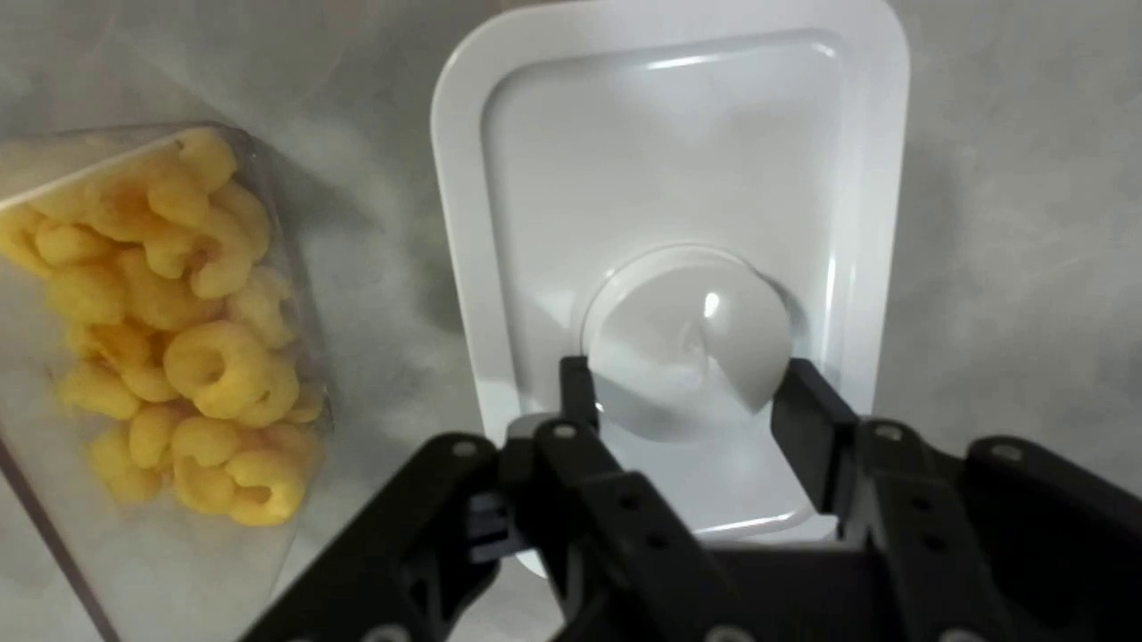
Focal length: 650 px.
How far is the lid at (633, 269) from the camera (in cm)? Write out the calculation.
Real span ~ 10.7 cm
Endpoints: (455, 269), (889, 269)
Span in the image = 889 - 455 = 434 px
Depth = focal length * real span / span in the image = 650 * 10.7 / 434 = 16.0 cm
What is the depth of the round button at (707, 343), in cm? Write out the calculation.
Real span ~ 5.1 cm
Endpoints: (583, 343), (790, 343)
Span in the image = 790 - 583 = 207 px
Depth = focal length * real span / span in the image = 650 * 5.1 / 207 = 16.0 cm
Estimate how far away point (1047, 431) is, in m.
0.321
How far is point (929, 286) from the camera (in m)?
0.279
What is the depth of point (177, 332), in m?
0.221
